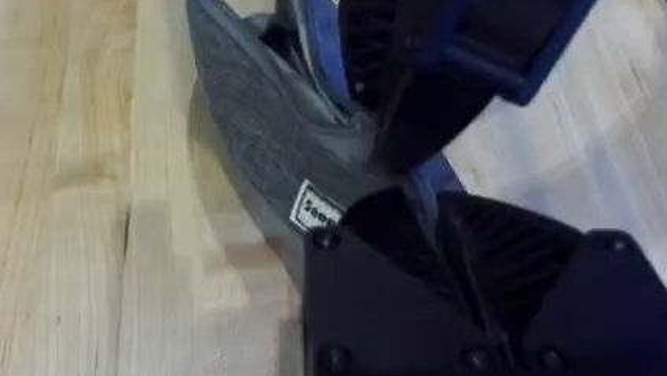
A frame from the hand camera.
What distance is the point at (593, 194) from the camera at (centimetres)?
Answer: 35.7 cm
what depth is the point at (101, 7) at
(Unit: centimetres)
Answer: 39.5 cm
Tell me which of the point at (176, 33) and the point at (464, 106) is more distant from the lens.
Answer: the point at (176, 33)
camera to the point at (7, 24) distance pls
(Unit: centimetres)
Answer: 38.5 cm
